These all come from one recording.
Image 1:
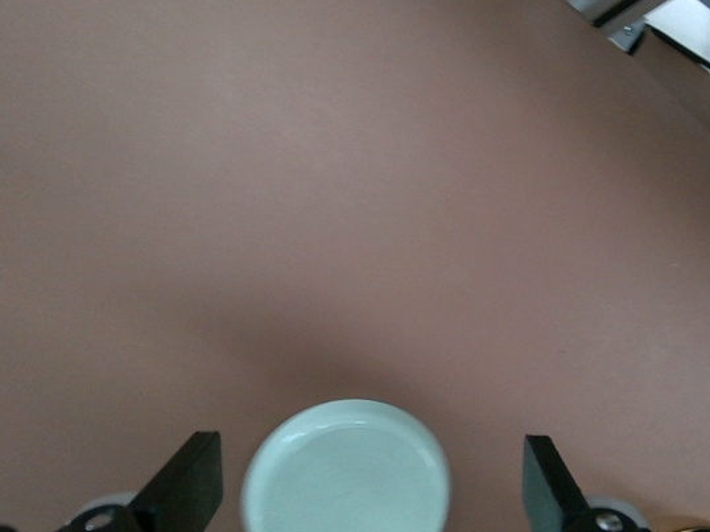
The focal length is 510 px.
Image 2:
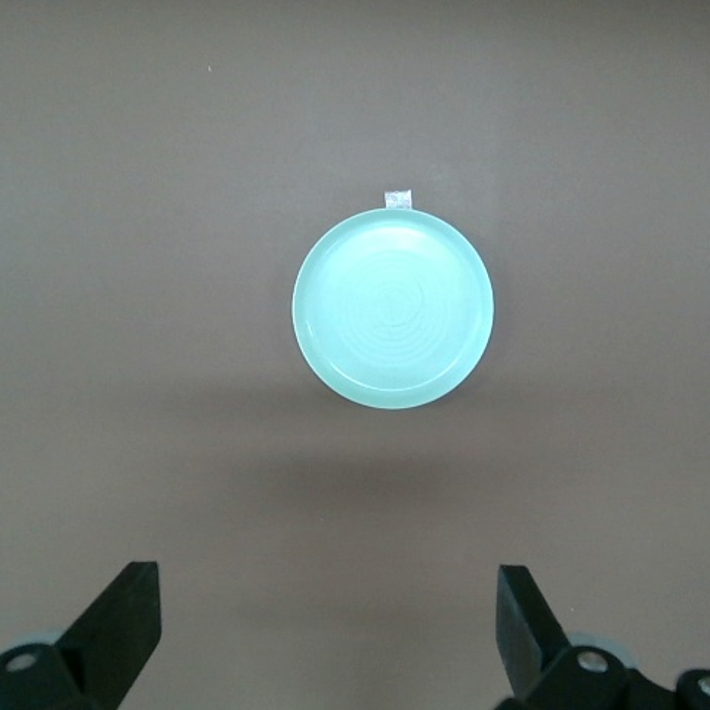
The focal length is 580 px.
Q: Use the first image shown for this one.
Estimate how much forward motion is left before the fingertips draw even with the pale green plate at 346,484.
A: 264 mm
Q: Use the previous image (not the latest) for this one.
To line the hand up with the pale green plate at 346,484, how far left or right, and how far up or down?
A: left: 41 mm and down: 163 mm
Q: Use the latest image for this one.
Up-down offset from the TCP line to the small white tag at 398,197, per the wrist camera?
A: up: 181 mm
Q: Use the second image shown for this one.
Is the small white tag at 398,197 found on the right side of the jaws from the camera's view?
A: yes
